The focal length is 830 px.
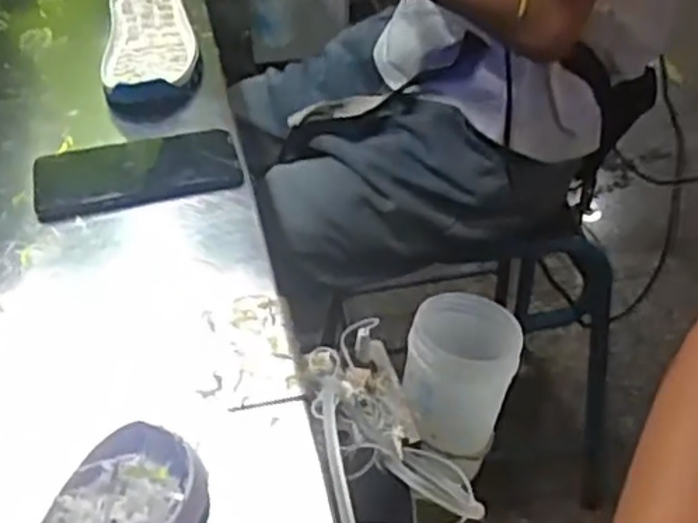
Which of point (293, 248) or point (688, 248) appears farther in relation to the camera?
point (688, 248)

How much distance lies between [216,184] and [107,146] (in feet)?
0.32

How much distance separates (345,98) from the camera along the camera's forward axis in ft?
3.05

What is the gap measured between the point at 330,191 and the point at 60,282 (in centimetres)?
33.9

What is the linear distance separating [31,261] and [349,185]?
1.154 feet

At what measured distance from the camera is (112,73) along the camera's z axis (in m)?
0.75

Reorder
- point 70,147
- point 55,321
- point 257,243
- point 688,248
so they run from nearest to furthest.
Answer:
point 55,321, point 257,243, point 70,147, point 688,248

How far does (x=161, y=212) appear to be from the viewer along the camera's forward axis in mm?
628

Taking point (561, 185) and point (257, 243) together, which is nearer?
point (257, 243)

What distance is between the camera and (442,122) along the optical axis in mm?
842

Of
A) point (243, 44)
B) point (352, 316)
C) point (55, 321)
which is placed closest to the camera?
point (55, 321)

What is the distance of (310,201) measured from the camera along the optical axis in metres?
0.84

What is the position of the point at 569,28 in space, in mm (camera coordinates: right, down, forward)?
(180, -191, 688)

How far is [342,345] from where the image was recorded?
1.899 feet

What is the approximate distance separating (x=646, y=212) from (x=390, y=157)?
0.98 m

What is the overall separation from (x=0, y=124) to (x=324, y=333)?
0.76 m

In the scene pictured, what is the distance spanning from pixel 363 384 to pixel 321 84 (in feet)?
1.70

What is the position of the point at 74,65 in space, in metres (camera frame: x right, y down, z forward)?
(-0.264, -0.189, 0.783)

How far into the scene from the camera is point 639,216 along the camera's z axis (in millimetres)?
1659

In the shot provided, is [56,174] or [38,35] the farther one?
[38,35]

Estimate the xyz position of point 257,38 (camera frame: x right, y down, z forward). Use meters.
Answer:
(-0.125, -0.303, 1.117)

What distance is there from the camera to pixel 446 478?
512 millimetres

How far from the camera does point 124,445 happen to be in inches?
16.98
